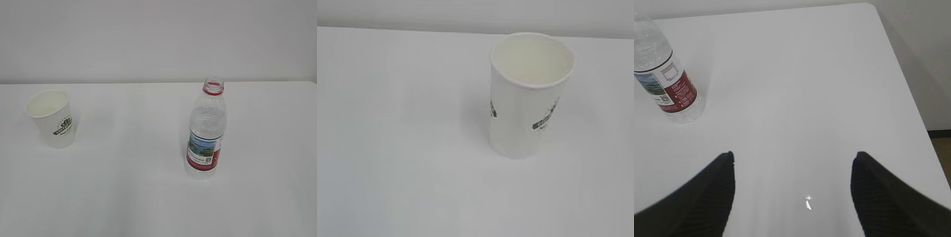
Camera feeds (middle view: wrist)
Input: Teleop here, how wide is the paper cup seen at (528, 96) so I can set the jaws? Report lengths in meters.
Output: Roughly 0.075 meters.
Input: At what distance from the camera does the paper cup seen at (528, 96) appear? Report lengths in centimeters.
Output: Depth: 39.7 centimeters.
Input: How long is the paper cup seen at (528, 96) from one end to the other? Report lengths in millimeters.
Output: 129 millimeters end to end.
